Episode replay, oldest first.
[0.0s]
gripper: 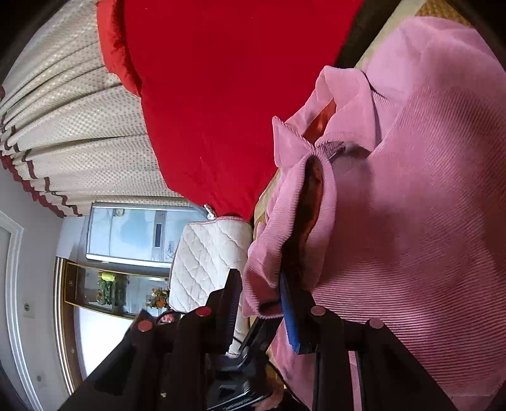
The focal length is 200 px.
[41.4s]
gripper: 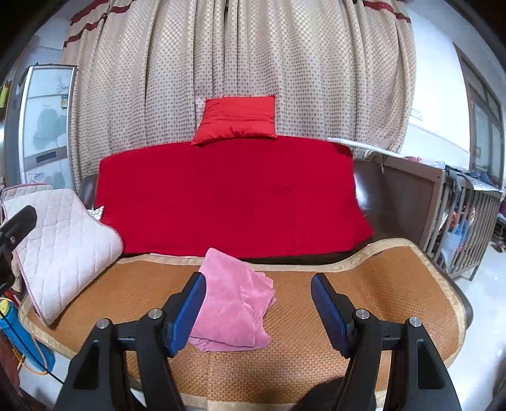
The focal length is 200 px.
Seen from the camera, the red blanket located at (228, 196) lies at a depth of 86.8 cm.
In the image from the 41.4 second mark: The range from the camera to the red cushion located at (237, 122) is 92.8 cm.
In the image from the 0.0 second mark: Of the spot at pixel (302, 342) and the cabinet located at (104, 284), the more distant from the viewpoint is the cabinet located at (104, 284).
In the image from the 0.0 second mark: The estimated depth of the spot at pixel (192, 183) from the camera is 72.8 cm.
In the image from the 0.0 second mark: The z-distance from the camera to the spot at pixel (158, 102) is 40.1 cm.
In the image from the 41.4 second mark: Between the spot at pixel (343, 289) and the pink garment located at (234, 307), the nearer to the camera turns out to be the pink garment located at (234, 307).
